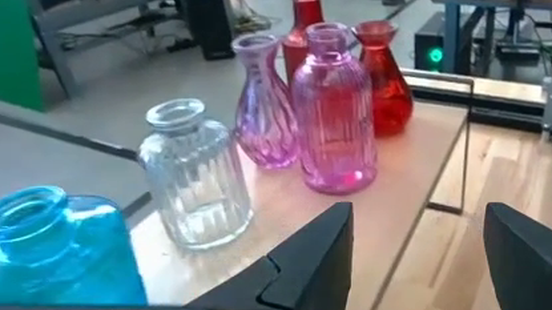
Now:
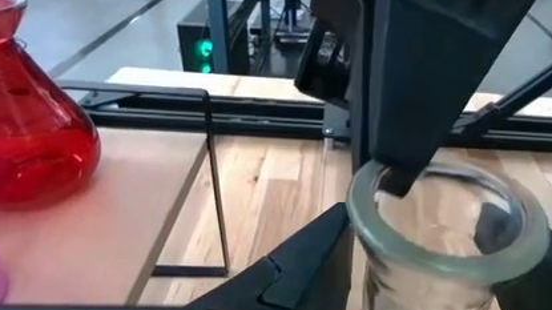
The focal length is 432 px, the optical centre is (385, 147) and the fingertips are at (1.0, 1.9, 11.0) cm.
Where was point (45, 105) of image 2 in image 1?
[393, 83]
